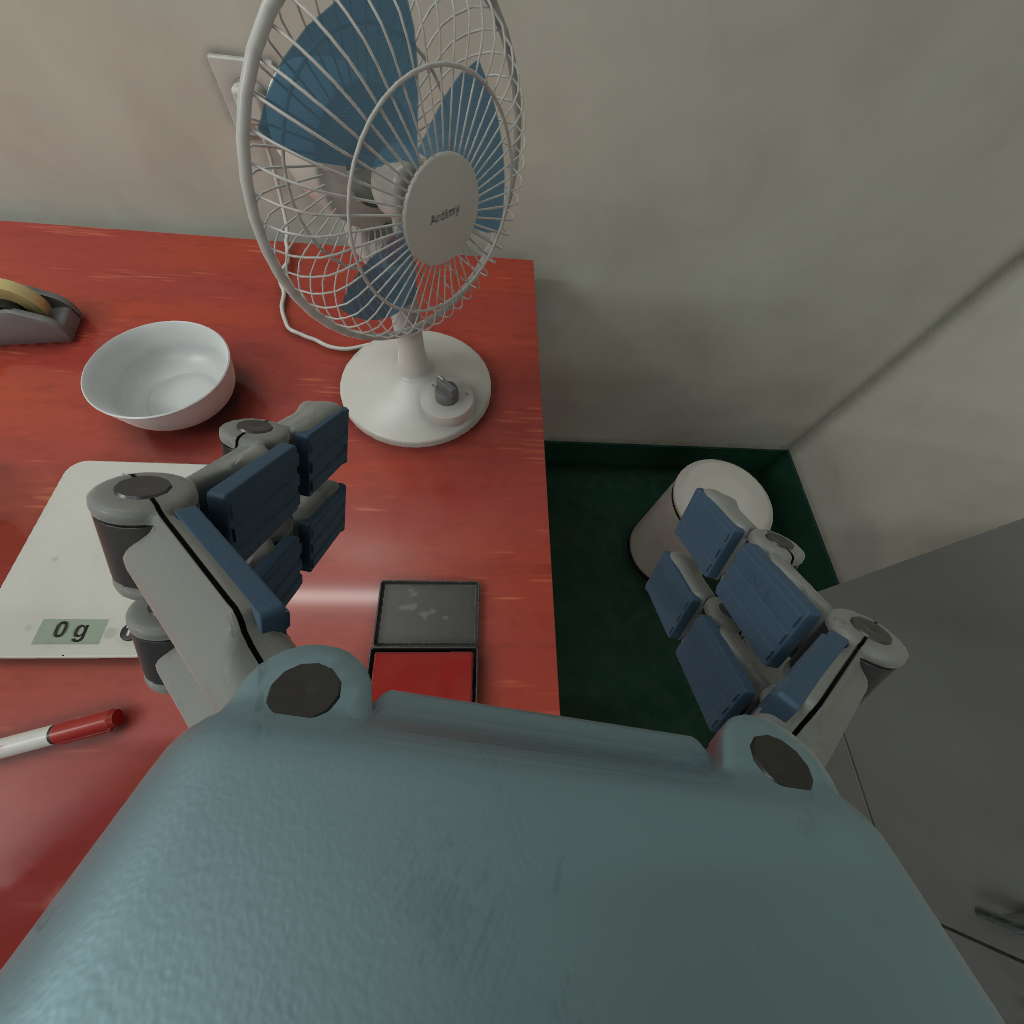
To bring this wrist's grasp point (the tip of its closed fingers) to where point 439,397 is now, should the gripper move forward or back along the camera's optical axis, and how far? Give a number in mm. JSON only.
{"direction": "forward", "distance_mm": 373}

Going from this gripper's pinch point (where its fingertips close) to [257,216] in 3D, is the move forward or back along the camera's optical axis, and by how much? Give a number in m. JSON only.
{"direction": "forward", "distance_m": 0.126}

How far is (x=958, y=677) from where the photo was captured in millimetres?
522

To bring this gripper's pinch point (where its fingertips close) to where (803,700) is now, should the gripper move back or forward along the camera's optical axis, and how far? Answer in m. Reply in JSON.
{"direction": "back", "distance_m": 0.082}

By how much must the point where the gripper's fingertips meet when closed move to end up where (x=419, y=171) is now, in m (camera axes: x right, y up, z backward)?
(-0.068, 0.244, -0.145)

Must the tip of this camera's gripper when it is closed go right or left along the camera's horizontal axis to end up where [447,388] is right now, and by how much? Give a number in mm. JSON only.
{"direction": "left", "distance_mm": 82}

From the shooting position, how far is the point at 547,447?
134.5 centimetres

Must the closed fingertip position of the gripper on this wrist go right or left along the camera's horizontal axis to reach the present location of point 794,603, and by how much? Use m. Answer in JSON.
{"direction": "right", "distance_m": 0.065}

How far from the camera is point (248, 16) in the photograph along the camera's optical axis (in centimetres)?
51.4

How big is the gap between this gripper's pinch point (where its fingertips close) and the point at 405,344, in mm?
425

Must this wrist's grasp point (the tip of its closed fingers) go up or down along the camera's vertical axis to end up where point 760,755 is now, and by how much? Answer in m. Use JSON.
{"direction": "down", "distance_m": 0.034}

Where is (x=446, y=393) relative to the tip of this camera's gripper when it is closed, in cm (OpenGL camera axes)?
(-8.5, 15.0, -37.4)

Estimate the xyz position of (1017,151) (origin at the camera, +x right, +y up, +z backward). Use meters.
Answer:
(0.807, 0.575, -0.650)

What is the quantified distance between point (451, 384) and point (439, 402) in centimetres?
2.9

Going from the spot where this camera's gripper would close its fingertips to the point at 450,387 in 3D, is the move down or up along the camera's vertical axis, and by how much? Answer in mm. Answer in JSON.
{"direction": "up", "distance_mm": 155}

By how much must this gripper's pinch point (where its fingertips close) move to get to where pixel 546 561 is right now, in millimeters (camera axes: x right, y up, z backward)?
(40, -61, -339)

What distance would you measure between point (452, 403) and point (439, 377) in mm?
35

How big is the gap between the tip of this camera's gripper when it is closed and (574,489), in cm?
128.4

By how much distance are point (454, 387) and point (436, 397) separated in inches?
1.16

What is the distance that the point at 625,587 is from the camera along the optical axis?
127.0 centimetres
